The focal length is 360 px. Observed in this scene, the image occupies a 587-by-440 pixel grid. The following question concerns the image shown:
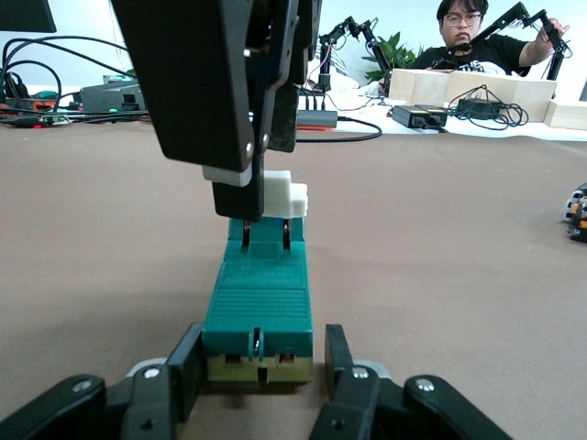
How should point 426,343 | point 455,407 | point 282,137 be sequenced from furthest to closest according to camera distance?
point 282,137 > point 426,343 > point 455,407

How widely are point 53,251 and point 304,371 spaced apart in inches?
7.77

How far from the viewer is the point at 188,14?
91 millimetres

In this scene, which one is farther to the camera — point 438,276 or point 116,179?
point 116,179

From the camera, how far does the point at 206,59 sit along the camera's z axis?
0.323 ft

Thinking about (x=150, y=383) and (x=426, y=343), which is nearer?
(x=150, y=383)

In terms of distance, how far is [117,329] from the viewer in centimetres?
17.6

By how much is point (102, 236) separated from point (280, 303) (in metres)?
0.18

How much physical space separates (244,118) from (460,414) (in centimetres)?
10.8

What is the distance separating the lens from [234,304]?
0.15 meters

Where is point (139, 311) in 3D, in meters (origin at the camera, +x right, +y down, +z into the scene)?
(-0.083, 0.046, 0.188)

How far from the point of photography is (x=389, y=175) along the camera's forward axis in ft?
1.34

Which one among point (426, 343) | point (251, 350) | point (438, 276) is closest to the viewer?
point (251, 350)

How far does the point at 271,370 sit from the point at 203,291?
8.0cm

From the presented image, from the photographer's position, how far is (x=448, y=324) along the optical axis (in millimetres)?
185

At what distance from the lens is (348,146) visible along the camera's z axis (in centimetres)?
53.2

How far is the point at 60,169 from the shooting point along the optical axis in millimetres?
398

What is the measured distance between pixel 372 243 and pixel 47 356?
20.3cm

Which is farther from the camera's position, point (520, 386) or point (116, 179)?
point (116, 179)

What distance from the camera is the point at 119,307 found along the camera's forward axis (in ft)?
0.62

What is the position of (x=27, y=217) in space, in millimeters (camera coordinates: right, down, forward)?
(-216, -5, 284)

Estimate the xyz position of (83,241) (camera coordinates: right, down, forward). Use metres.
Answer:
(-0.153, 0.013, 0.253)

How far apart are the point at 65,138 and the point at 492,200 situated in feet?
1.87
